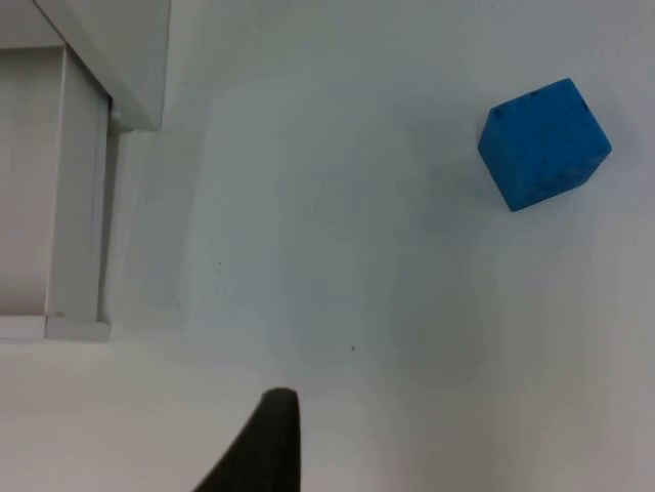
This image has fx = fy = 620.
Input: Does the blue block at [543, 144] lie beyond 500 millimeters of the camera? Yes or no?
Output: No
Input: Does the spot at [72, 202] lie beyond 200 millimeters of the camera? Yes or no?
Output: Yes
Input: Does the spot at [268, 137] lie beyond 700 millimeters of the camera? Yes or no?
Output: No
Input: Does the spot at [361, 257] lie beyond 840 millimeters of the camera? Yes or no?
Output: No
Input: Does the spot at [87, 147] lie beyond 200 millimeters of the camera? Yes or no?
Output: Yes
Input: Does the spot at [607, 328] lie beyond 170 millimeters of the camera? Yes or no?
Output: Yes
